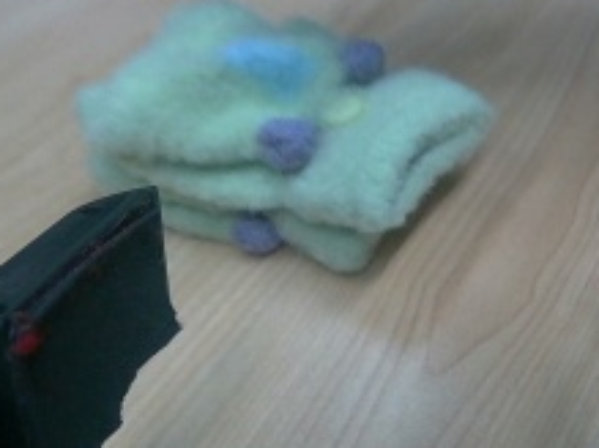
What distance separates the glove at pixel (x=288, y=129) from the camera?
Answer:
~15.9 cm
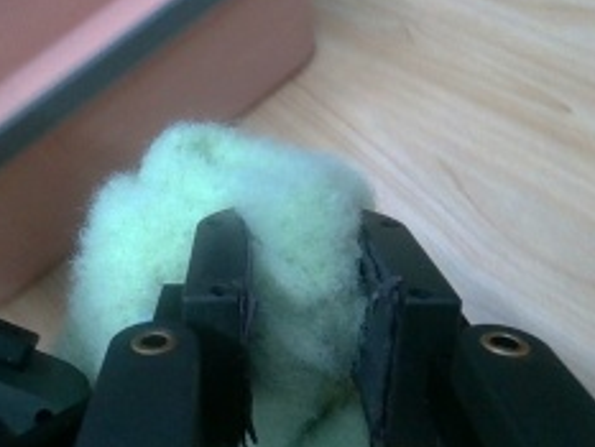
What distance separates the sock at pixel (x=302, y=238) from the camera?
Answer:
~9.2 cm
